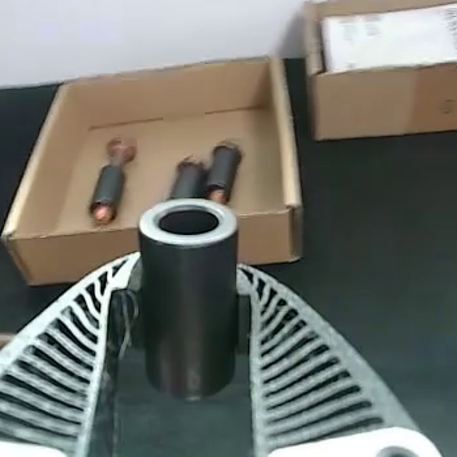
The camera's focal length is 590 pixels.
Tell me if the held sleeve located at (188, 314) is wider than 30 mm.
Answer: no
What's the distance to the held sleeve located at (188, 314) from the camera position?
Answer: 115 mm
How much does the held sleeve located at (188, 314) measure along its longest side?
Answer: 41 mm
